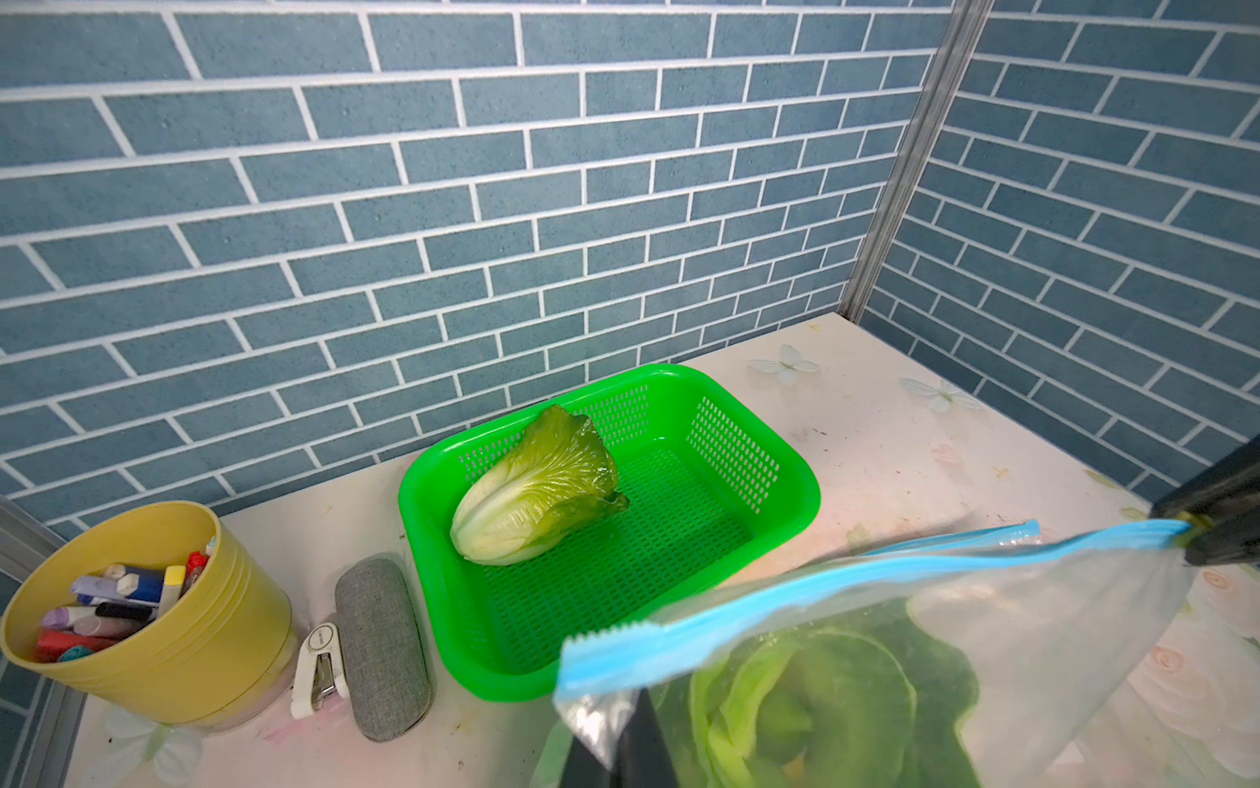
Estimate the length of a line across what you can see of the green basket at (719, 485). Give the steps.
True size ≈ 35.6 cm
Endpoints: (428, 609), (744, 407)
Apparent size = √((744 − 428)² + (609 − 407)²) = 375 px
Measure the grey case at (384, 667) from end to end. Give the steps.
True size ≈ 15.7 cm
Endpoints: (359, 562), (401, 734)
Apparent size = √((401 − 359)² + (734 − 562)²) = 177 px
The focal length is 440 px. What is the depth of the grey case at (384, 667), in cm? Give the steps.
Depth = focal length × true size ÷ apparent size = 440 × 15.7 ÷ 177 = 39.0 cm
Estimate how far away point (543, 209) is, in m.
0.49
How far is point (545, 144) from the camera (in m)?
0.46
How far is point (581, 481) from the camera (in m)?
0.43
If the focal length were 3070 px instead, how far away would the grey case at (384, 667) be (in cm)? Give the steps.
Depth = focal length × true size ÷ apparent size = 3070 × 15.7 ÷ 177 = 272.3 cm
